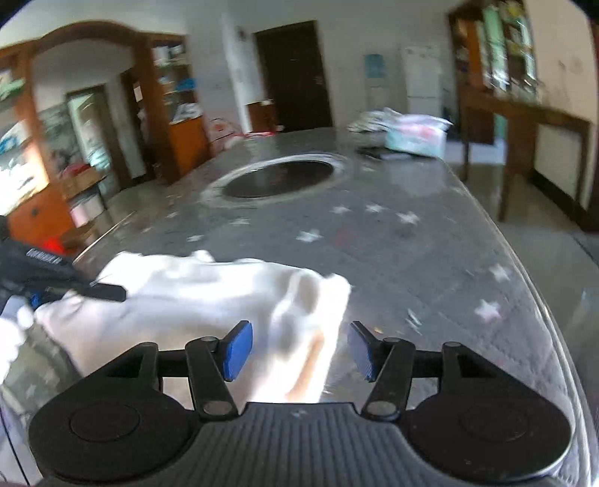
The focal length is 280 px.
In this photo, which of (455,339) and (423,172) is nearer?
(455,339)

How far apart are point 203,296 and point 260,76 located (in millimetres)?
4744

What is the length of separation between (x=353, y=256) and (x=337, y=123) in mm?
4441

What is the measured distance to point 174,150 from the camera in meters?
3.02

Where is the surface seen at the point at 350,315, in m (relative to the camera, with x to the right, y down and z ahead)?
(0.040, 0.044, 0.214)

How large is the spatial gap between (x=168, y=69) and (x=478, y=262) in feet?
13.28

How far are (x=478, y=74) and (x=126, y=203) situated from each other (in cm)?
526.6

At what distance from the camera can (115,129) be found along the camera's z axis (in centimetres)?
363.4

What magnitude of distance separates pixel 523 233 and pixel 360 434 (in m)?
1.87

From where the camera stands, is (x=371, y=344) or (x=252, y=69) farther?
(x=252, y=69)

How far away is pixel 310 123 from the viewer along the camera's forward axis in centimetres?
420.1

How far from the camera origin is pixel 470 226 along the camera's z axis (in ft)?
0.93

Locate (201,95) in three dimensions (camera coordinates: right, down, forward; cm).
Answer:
(-139.5, -233.0, 330.0)

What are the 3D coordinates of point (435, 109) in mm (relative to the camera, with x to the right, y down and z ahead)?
(1919, -2117, 3175)

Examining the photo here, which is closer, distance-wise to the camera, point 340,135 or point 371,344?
point 371,344

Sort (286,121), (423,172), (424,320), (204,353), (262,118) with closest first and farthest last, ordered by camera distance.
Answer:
(204,353), (424,320), (423,172), (262,118), (286,121)

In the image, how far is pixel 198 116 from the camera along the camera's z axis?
132.25 inches

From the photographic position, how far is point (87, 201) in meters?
3.05

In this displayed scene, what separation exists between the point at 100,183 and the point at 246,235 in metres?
4.45

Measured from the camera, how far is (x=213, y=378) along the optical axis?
67 mm

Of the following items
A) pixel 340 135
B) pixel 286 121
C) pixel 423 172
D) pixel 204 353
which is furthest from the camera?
pixel 286 121

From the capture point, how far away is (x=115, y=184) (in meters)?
4.08

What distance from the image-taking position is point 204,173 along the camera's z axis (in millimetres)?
722
